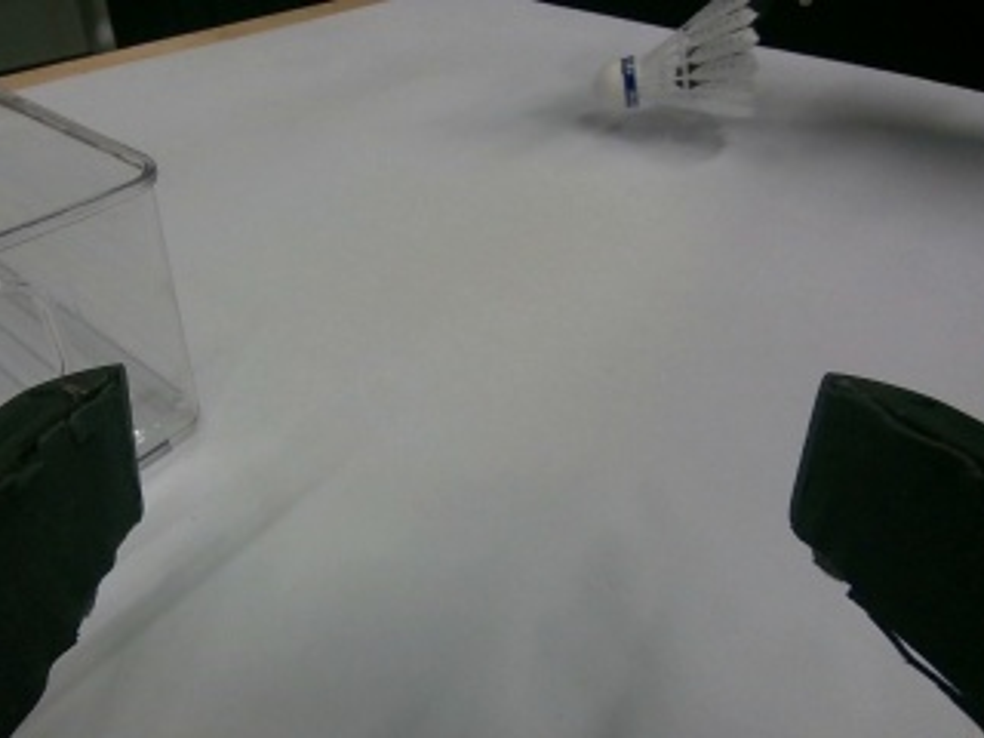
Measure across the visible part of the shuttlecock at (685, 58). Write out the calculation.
True size ≈ 6.3 cm
Opposite edges: (625, 58), (754, 58)
Apparent size = 754 - 625 = 129 px
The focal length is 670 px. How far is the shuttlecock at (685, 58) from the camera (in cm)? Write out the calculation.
Distance = focal length * true size / apparent size = 670 * 6.3 / 129 = 32.7 cm
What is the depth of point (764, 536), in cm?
17.6
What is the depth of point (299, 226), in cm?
28.6
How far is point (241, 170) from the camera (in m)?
0.324
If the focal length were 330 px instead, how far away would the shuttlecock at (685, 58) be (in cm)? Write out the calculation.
Distance = focal length * true size / apparent size = 330 * 6.3 / 129 = 16.1 cm
